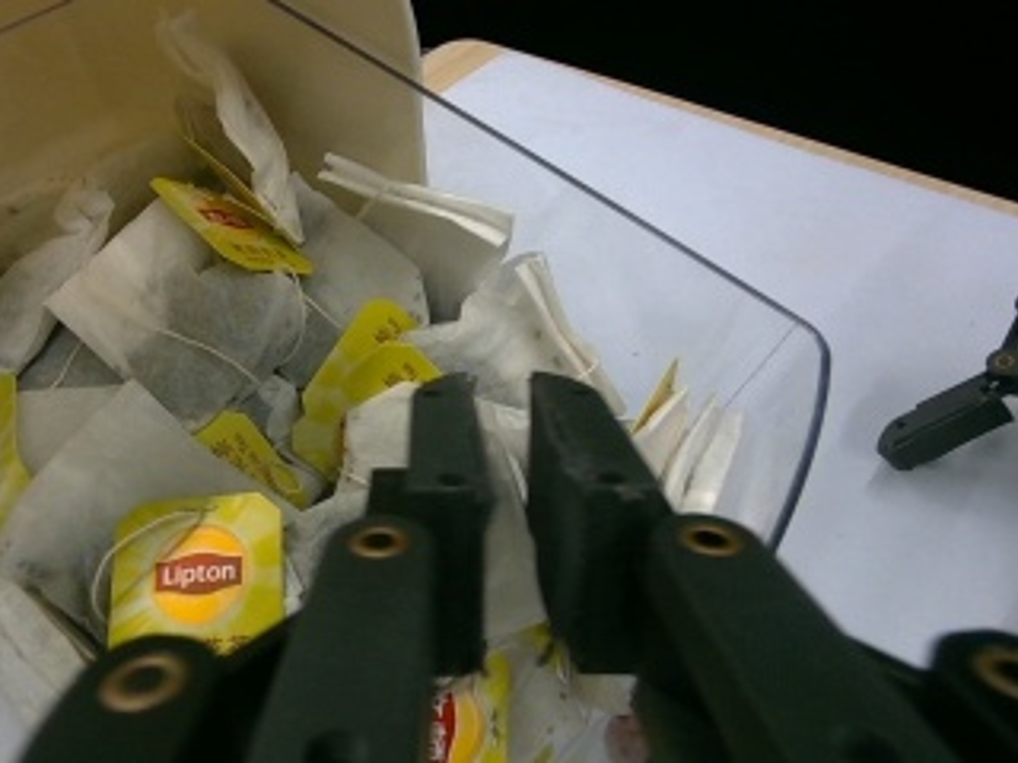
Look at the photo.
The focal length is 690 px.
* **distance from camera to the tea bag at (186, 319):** 13cm
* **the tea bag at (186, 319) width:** 3cm
